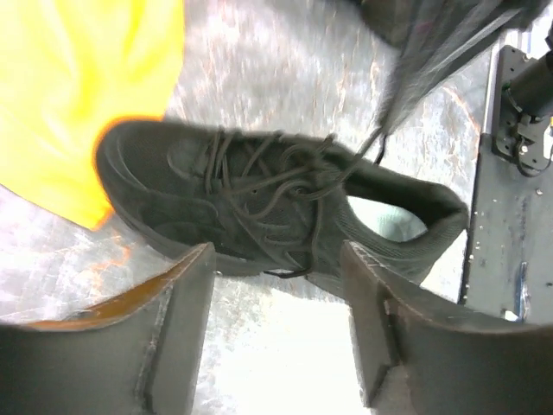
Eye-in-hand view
With respect to the gripper, is the shoe at 260,194 located on the left or on the right?
Left.
What's the forward offset of the shoe at 260,194 from the fingertips along the tool axis in mm?
67 mm.
